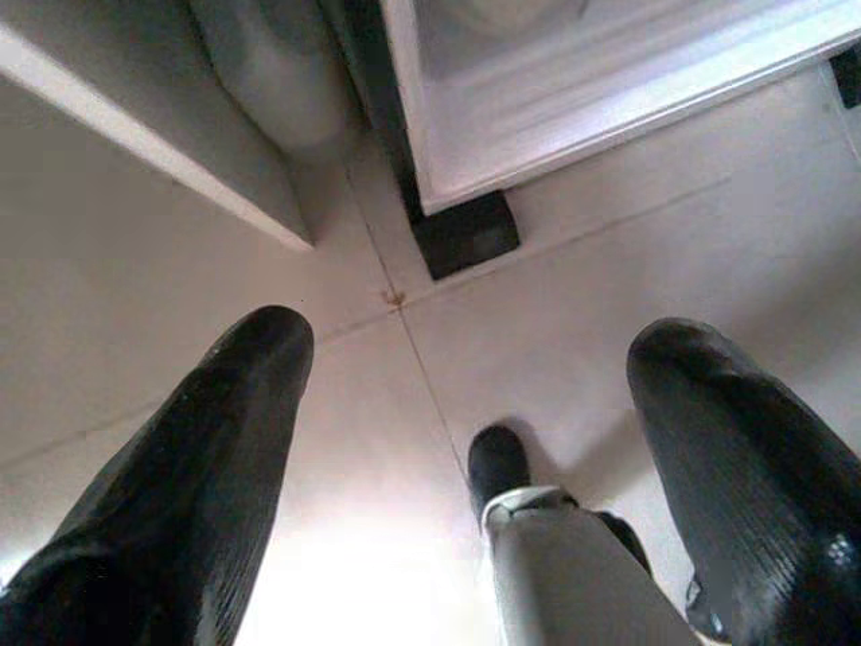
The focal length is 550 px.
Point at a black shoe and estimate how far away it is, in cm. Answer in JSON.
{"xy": [498, 456], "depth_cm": 60.8}
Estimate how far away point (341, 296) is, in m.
0.646
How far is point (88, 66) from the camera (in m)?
0.264
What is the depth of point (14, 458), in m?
0.656
